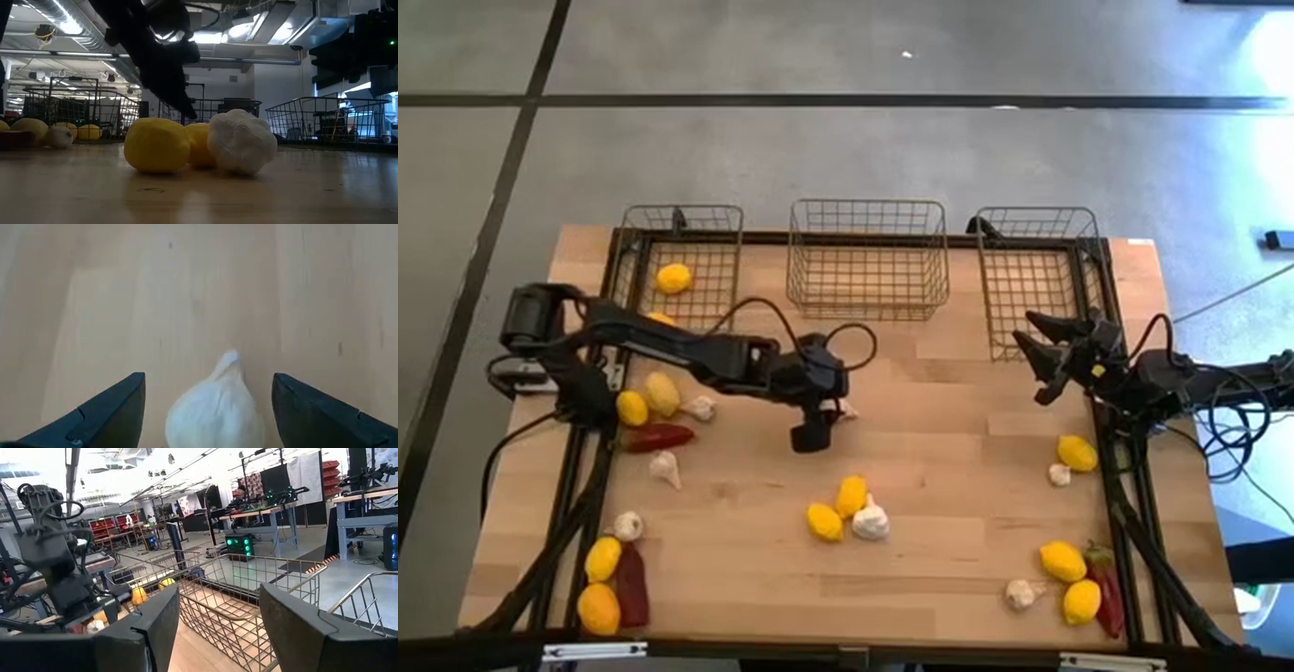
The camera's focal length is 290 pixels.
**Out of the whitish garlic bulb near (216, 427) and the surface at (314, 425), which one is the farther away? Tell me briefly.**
the whitish garlic bulb near (216, 427)

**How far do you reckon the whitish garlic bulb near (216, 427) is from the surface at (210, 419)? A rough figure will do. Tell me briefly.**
The distance is about 5 millimeters.

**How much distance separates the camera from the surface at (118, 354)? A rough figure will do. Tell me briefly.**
Approximately 180 millimeters.

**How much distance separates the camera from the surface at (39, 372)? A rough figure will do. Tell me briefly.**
Looks like 179 millimeters.

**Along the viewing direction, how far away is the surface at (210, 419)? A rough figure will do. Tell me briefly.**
Approximately 135 millimeters.

